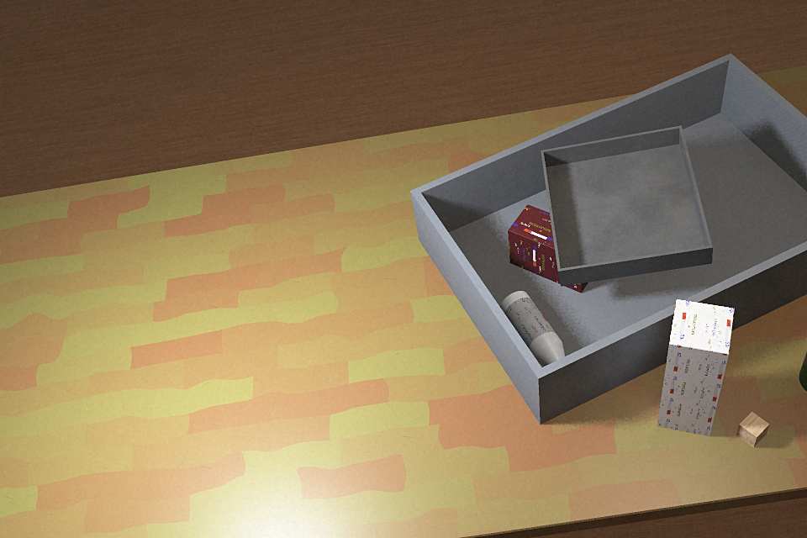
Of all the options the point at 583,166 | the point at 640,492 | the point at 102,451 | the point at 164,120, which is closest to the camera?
the point at 640,492

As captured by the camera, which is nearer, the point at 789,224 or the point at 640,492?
the point at 640,492

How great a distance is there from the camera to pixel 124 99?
319.6cm

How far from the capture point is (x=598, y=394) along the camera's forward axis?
4.474 ft

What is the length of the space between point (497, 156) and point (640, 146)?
0.733 feet

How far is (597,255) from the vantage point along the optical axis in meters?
1.413

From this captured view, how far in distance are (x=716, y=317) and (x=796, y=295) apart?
30.3cm

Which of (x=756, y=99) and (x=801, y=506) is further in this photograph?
(x=801, y=506)

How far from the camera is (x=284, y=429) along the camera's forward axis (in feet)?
4.592

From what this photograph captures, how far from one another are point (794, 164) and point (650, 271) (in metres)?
0.372

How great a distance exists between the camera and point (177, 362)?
150.1cm

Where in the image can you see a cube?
(752, 429)

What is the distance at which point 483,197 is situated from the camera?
1.571m

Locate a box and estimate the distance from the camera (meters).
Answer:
(695, 366), 1.189 meters

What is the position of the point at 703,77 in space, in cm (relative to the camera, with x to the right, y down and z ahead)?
(50.1, -32.0, 160.2)

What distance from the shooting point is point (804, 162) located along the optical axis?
4.999 feet

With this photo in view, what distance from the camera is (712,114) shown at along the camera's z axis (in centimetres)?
168.3

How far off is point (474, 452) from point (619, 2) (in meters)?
2.254

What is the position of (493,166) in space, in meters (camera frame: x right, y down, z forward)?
(0.143, -0.163, 1.530)
